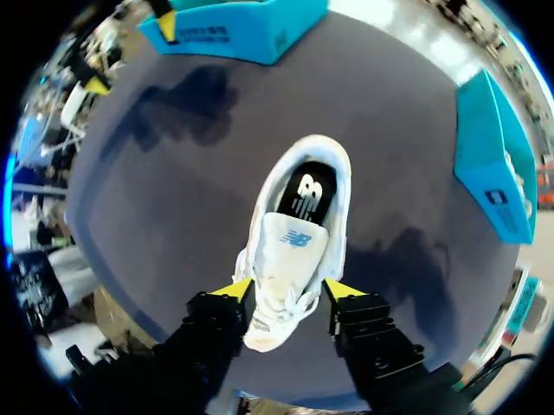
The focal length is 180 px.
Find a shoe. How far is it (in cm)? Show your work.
Location: (295, 250)
Opposite edges: (249, 229), (344, 261)
Size in the image = √((344 − 249)² + (261 − 229)²) = 100 px
Real size ≈ 9.3 cm
Distance = focal length × real size ÷ size in the image = 180 × 9.3 ÷ 100 = 16.7 cm
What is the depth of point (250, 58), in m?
0.24
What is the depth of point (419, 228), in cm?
25.4
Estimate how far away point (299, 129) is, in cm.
25.5
